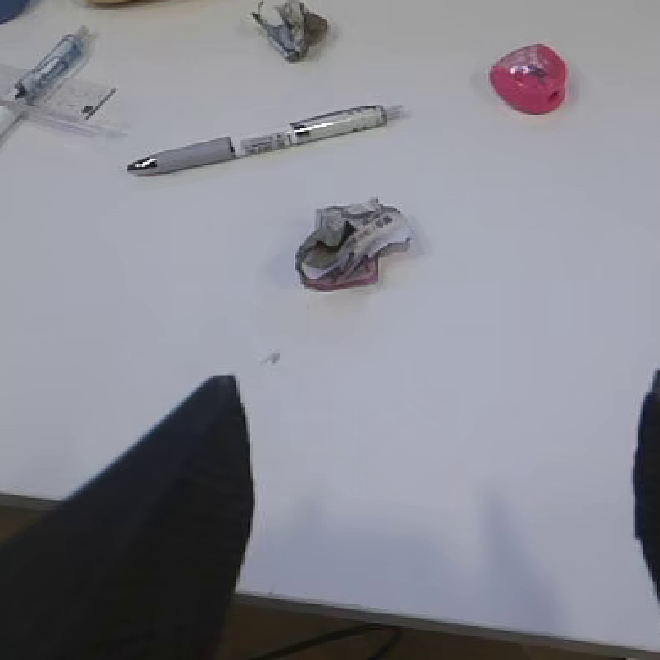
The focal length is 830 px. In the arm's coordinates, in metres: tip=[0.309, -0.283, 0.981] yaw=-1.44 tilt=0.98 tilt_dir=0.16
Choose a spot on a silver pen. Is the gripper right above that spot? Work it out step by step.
Silver pen: at (362, 119)
Spot straight below the gripper: (453, 603)
Gap right in the image ≈ -0.044 m
Gap up in the image ≈ 0.246 m
Image right, in the arm's axes = (cos(yaw), sin(yaw)) = (cos(-1.44), sin(-1.44)) = (0.130, -0.991)
Image up, in the arm's axes = (-sin(yaw), cos(yaw)) = (0.991, 0.130)
Move = gap right × image right + gap up × image up = -0.044 × (0.130, -0.991) + 0.246 × (0.991, 0.130) = (0.238, 0.076) m
Target = tip + move = (0.309, -0.283) + (0.238, 0.076) = (0.547, -0.207) m
Distance to move = √(0.238² + 0.076²) = 0.250 m
Lined up (within 0.02 m)? 0.250 ≥ 0.02, so no
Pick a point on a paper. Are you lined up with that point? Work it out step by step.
Paper: at (338, 255)
Spot straight below the gripper: (453, 603)
Gap right in the image ≈ -0.050 m
Gap up in the image ≈ 0.145 m
Image right, in the arm's axes = (cos(yaw), sin(yaw)) = (cos(-1.44), sin(-1.44)) = (0.130, -0.991)
Image up, in the arm's axes = (-sin(yaw), cos(yaw)) = (0.991, 0.130)
Move = gap right × image right + gap up × image up = -0.050 × (0.130, -0.991) + 0.145 × (0.991, 0.130) = (0.137, 0.068) m
Target = tip + move = (0.309, -0.283) + (0.137, 0.068) = (0.446, -0.215) m
Distance to move = √(0.137² + 0.068²) = 0.153 m
Lined up (within 0.02 m)? 0.153 ≥ 0.02, so no
